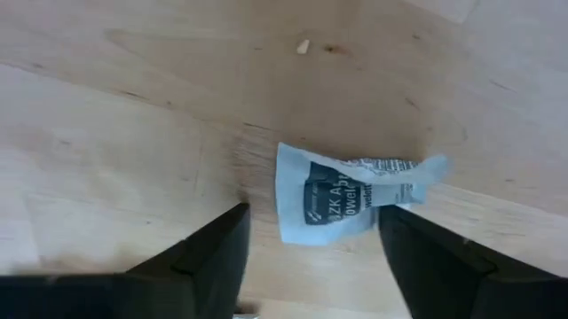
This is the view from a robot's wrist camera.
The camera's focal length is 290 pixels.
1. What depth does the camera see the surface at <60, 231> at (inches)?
Estimated at 4.3in.
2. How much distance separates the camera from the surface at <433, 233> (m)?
About 0.077m.
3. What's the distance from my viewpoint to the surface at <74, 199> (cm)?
It's about 9.9cm away.
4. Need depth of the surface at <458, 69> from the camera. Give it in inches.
About 3.1in.
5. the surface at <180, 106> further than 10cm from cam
No.
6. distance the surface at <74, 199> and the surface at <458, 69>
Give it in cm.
My estimate is 13.0cm.
